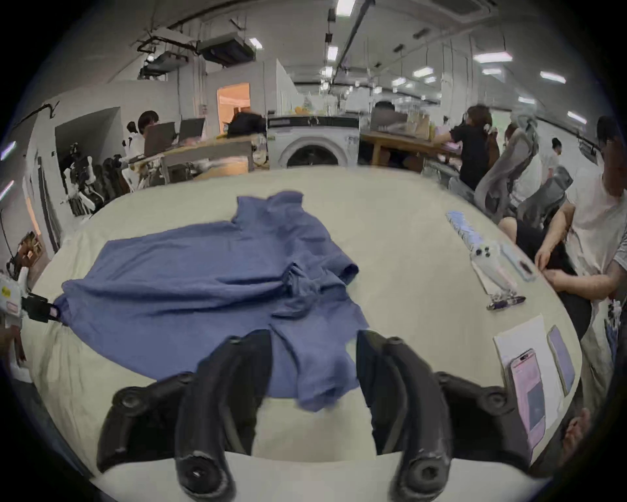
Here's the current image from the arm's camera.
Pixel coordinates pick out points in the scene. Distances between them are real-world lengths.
- What's the spatial distance between pixel (x=330, y=139) and pixel (x=413, y=214)?
- 0.849 m
- is pixel (x=330, y=322) more distant from the lens than pixel (x=261, y=100)
- nope
- Need depth of pixel (x=330, y=139) from the camera.
- 1.016 m
- Checking: how far is pixel (x=330, y=322) from pixel (x=261, y=100)?
- 6.282 m
- Pixel (x=203, y=185) to pixel (x=279, y=116), how far?
- 0.654 m
- What's the depth to pixel (x=252, y=105)?
- 4.275 m
- At what distance from the camera does pixel (x=413, y=214) appear?
- 0.430 m
